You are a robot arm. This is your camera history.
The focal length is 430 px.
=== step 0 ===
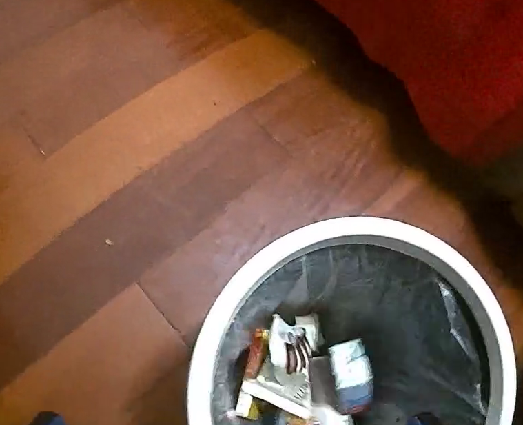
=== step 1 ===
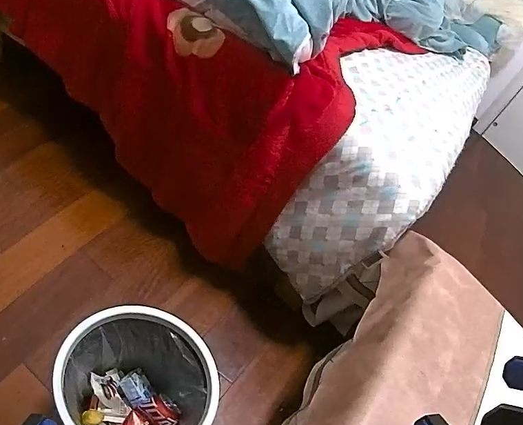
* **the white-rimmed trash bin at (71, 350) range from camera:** 56.1 cm
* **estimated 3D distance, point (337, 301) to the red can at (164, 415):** 46.8 cm
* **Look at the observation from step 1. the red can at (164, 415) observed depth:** 65.9 cm
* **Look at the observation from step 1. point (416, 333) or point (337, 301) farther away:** Point (337, 301)
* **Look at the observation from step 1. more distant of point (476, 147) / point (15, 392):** Point (476, 147)
